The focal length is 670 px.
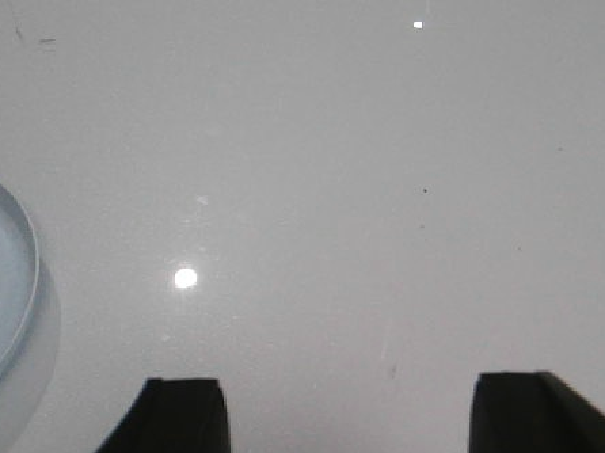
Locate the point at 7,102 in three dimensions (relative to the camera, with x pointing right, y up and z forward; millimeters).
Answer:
(-186, 78, 437)

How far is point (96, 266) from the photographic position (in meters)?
0.364

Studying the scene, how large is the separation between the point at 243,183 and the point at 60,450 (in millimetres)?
173

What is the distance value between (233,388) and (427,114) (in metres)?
0.218

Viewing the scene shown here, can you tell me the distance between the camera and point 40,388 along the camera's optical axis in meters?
0.324

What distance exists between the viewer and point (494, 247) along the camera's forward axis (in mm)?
369

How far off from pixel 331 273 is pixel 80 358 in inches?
5.24

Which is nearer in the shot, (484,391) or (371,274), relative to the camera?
(484,391)

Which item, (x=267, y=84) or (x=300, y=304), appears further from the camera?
(x=267, y=84)

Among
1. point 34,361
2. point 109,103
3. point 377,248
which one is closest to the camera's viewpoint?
point 34,361

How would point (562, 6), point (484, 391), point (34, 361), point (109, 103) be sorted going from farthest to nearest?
point (562, 6), point (109, 103), point (34, 361), point (484, 391)

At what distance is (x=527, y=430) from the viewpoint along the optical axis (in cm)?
9.6

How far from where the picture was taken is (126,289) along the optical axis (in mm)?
355

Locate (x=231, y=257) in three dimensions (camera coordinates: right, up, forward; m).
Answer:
(-0.039, -0.017, 0.367)

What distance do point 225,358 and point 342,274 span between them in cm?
7.7

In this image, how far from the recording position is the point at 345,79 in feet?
1.476

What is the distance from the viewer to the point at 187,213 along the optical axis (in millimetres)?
385

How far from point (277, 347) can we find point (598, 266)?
182 millimetres

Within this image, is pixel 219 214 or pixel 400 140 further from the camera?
pixel 400 140

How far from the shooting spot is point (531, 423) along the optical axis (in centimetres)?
9.7

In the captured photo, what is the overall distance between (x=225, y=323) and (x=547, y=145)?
228 mm

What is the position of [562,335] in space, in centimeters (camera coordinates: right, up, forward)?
(13.3, -5.6, 33.6)

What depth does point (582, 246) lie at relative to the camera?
1.211 ft
